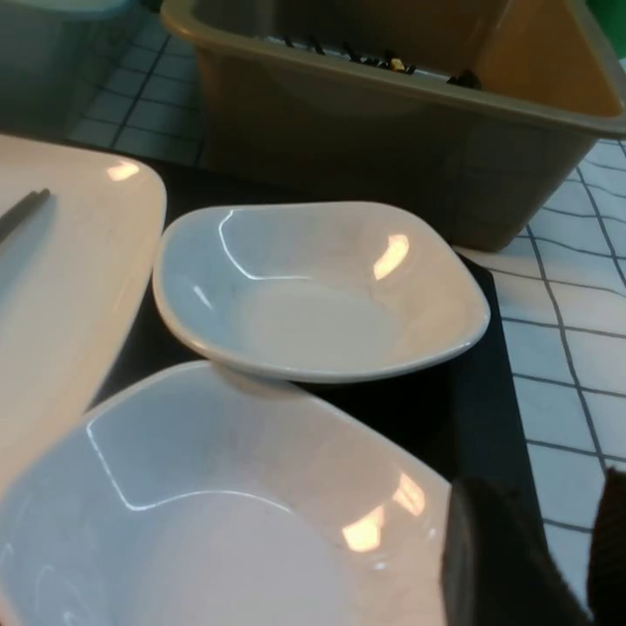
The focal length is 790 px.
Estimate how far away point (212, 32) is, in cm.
37.6
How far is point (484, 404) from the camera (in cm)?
32.2
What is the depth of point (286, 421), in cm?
28.4
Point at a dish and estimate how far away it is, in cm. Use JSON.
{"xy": [318, 292], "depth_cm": 37.5}
